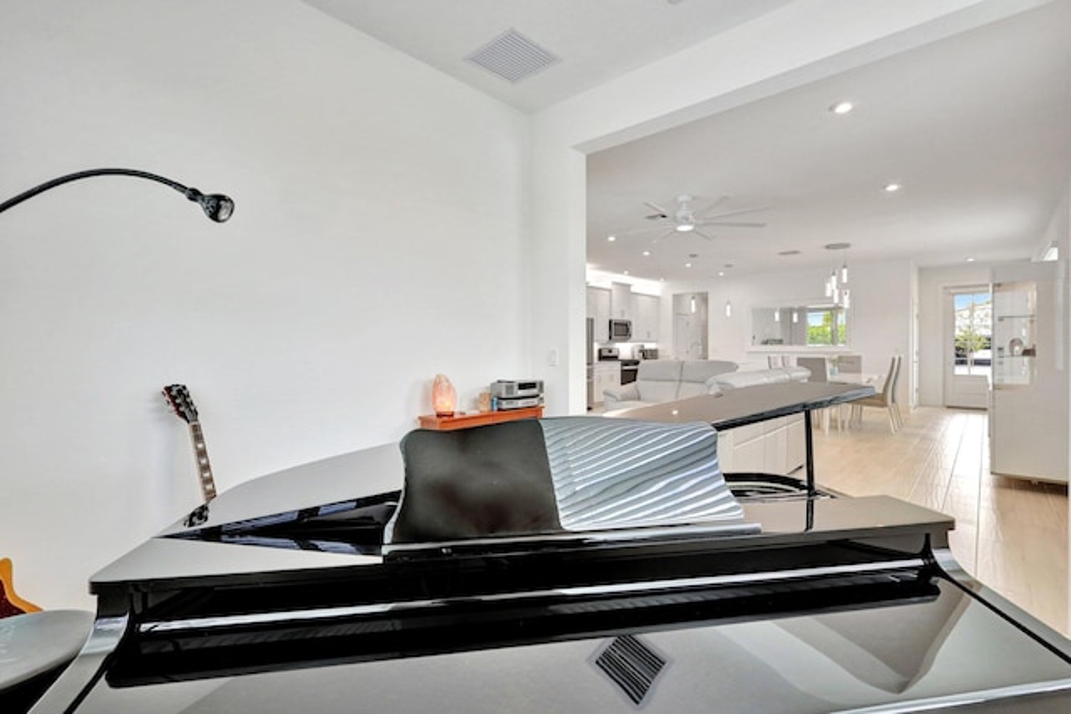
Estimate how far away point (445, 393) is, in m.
2.744
